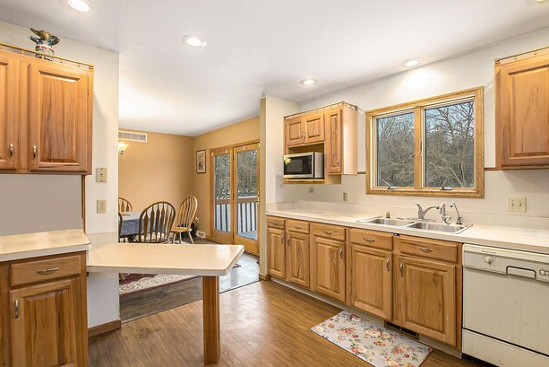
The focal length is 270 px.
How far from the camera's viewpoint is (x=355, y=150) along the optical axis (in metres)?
3.20

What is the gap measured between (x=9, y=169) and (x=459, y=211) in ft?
11.6

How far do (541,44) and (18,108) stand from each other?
3.83 meters

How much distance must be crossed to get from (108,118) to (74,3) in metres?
0.91

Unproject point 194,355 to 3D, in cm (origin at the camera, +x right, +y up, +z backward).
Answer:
(-60, -129, -205)

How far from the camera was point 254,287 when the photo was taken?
338cm

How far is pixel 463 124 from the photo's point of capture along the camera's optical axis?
8.30 feet

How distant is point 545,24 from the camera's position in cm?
201

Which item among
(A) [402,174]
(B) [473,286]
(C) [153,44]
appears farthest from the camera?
(A) [402,174]

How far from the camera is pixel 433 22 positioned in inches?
78.5

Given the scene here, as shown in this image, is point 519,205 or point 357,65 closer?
point 519,205

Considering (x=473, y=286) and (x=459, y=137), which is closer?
(x=473, y=286)

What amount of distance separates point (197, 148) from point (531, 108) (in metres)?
5.95

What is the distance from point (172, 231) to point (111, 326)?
233cm

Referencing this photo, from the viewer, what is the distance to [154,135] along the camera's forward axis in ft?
20.0

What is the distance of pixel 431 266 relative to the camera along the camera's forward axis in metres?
2.06

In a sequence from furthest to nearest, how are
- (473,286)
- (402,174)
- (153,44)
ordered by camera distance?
1. (402,174)
2. (153,44)
3. (473,286)

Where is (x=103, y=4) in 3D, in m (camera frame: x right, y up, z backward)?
(-1.12, 1.18, -1.80)

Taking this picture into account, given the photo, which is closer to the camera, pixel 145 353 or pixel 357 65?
pixel 145 353

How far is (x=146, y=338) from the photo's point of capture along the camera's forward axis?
228cm

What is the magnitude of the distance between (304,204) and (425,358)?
220cm

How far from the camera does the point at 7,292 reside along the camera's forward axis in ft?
5.05

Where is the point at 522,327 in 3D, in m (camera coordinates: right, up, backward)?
(1.56, -0.90, -1.70)
